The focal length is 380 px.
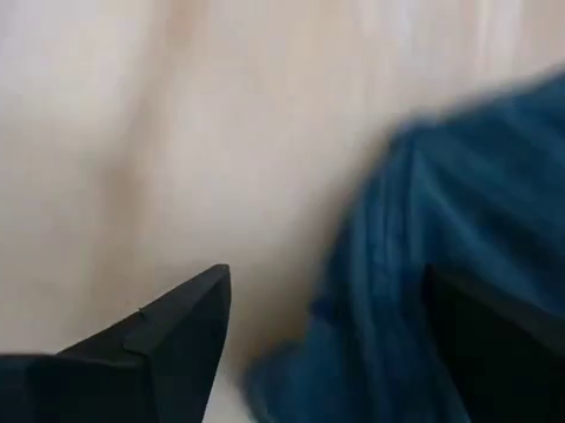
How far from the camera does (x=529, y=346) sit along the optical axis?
0.206 feet

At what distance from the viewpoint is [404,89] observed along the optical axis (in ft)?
0.488

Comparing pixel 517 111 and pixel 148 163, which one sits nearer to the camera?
pixel 148 163

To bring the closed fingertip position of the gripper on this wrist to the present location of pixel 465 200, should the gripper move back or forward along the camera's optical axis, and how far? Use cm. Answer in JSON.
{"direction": "forward", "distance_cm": 1.9}

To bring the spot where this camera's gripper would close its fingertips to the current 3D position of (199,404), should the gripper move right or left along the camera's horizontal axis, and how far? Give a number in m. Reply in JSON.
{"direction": "left", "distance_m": 0.030}

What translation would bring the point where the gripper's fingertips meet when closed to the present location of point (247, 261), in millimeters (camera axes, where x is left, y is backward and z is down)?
(23, -12, -3)

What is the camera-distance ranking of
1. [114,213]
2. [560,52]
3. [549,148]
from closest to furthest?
[114,213] < [549,148] < [560,52]

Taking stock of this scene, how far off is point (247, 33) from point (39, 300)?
99 mm

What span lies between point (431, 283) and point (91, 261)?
0.302ft

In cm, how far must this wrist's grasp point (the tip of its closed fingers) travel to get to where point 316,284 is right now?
2.2

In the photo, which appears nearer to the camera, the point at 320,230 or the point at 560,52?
the point at 320,230

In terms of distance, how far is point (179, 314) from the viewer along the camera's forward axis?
7.2 cm

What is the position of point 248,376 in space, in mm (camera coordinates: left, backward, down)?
(11, -120, 53)

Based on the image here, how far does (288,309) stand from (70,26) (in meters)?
0.105

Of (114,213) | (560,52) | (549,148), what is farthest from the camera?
(560,52)

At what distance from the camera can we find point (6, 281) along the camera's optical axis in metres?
0.095

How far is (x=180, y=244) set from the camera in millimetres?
113

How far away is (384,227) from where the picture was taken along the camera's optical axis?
0.122m

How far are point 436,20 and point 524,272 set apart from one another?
4.22 inches

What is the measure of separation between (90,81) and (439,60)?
133 millimetres

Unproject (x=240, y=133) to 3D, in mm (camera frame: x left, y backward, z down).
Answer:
(13, -121, -25)

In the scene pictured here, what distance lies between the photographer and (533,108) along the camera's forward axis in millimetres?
139

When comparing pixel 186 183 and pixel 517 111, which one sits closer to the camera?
pixel 186 183

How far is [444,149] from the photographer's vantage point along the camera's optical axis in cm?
13.5

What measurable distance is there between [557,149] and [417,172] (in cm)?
5.1

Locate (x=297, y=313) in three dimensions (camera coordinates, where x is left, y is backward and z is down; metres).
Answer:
(-0.005, -0.128, 0.034)

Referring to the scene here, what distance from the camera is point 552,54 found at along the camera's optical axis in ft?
0.621
